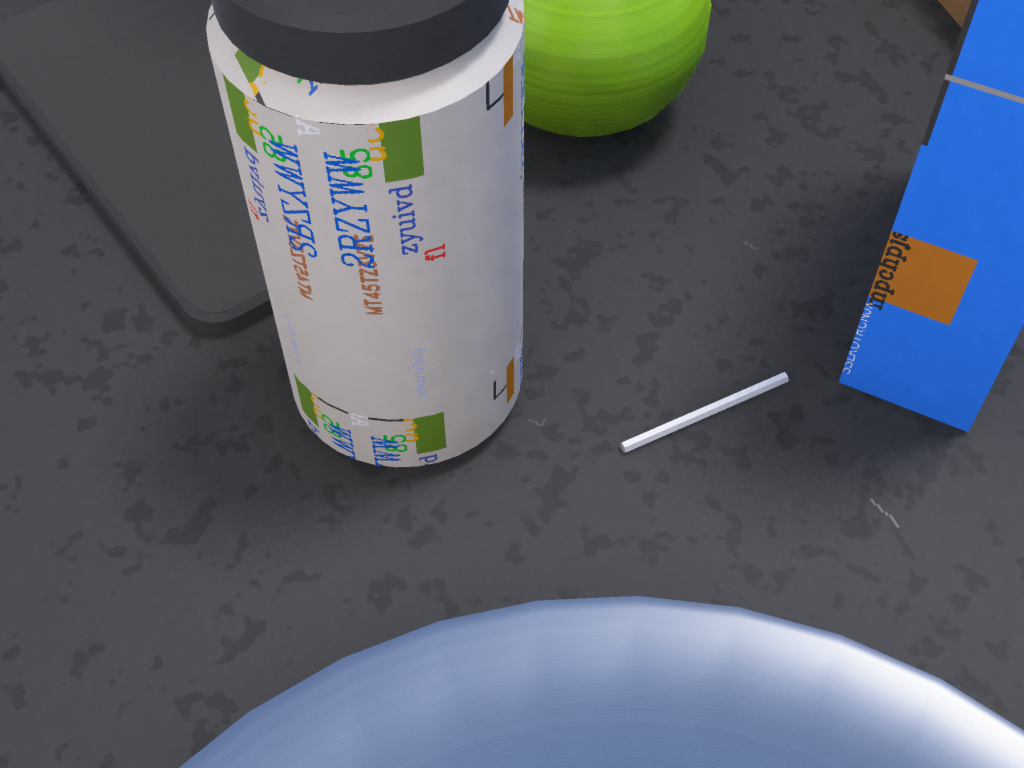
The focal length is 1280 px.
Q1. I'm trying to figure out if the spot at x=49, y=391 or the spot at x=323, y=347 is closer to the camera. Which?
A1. spot at x=323, y=347

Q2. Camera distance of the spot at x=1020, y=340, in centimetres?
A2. 34.8

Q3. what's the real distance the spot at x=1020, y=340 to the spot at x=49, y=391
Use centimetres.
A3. 26.1

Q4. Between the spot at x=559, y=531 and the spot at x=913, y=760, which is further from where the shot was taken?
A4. spot at x=559, y=531

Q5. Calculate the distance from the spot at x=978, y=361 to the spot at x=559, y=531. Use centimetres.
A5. 10.9

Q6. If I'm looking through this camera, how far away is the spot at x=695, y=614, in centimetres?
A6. 27.9

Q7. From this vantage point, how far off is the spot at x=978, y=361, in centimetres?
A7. 30.9

